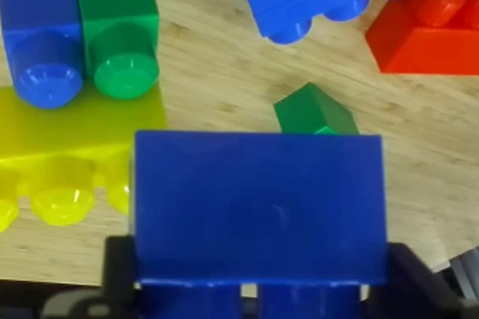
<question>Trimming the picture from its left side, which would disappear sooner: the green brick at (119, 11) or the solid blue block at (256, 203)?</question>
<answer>the green brick</answer>
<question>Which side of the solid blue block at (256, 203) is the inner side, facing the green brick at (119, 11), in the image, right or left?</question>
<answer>left</answer>
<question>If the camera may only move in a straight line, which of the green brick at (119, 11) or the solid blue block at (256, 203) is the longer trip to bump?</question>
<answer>the green brick</answer>
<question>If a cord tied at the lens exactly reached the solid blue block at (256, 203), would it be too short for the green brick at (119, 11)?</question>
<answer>yes</answer>
